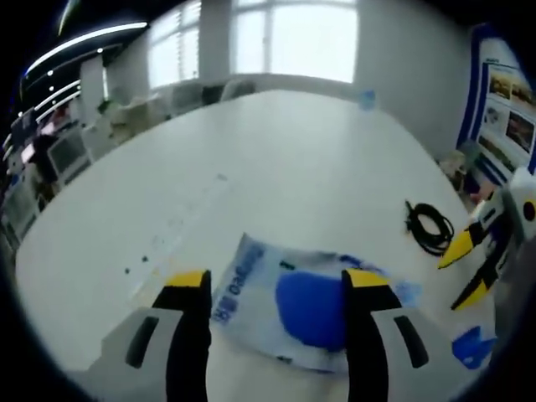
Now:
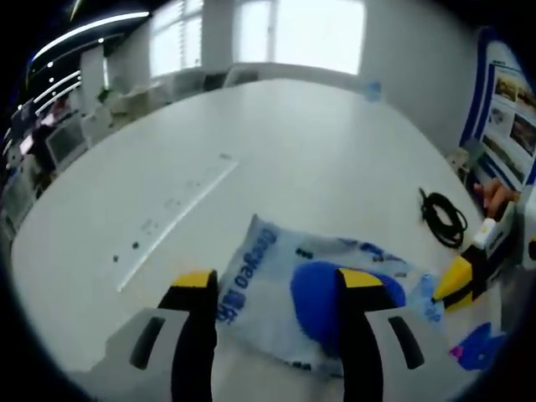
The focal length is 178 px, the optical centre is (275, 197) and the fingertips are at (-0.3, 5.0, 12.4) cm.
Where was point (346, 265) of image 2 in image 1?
[326, 274]
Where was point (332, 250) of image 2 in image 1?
[313, 262]
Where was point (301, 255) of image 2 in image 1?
[284, 266]
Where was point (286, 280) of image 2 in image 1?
[272, 288]
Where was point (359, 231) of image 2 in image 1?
[343, 243]
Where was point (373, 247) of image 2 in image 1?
[352, 258]
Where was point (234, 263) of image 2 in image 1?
[227, 274]
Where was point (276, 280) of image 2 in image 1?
[263, 288]
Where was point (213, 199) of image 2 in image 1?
[210, 218]
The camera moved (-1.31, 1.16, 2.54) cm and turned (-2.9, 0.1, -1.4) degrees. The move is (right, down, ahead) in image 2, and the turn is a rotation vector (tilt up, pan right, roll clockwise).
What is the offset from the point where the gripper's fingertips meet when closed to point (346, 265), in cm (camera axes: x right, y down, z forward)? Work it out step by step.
Same point in image 1: (326, 274)
Lens distortion: too large to triangulate
Estimated depth ≈ 14.8 cm
Right of the camera ≈ 6.6 cm
Down from the camera ≈ 6.3 cm
Offset = (right, down, depth) - fingertips = (6.6, 6.3, 14.8) - (-0.3, 5.0, 12.4) = (6.9, 1.3, 2.4) cm
Between the fingers? no
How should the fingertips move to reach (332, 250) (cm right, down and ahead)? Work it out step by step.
Same point in image 1: (313, 262)
Lens distortion: too large to triangulate
Estimated depth ≈ 15.8 cm
Right of the camera ≈ 5.5 cm
Down from the camera ≈ 5.1 cm
Offset = (right, down, depth) - fingertips = (5.5, 5.1, 15.8) - (-0.3, 5.0, 12.4) = (5.8, 0.1, 3.4) cm
Between the fingers? no
